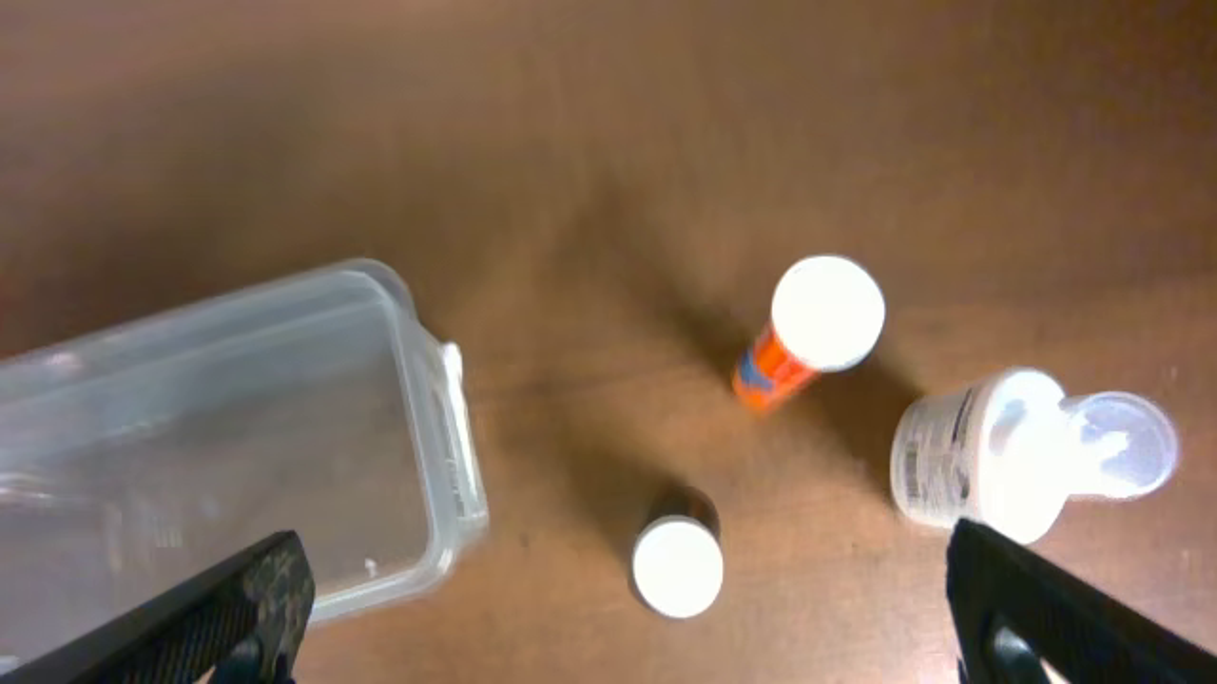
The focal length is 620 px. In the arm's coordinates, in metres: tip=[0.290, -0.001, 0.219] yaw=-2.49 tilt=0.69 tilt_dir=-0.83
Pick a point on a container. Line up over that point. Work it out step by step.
Container: at (818, 339)
Going straight down, the gripper lands at: (637, 522)
Gap right in the image ≈ 0.060 m
Gap up in the image ≈ 0.060 m
Image right, in the arm's axes = (cos(yaw), sin(yaw)) = (cos(-2.49), sin(-2.49)) = (-0.795, -0.606)
Image up, in the arm's axes = (-sin(yaw), cos(yaw)) = (0.606, -0.795)
Move = gap right * image right + gap up * image up = 0.060 * (-0.795, -0.606) + 0.060 * (0.606, -0.795) = (-0.011, -0.084) m
Goal = tip + move = (0.290, -0.001) + (-0.011, -0.084) = (0.279, -0.085) m
Distance to move = sqrt((-0.011)^2 + (-0.084)^2) = 0.085 m
Lined up to begin with (within 0.02 m)? 0.085 >= 0.02, so no
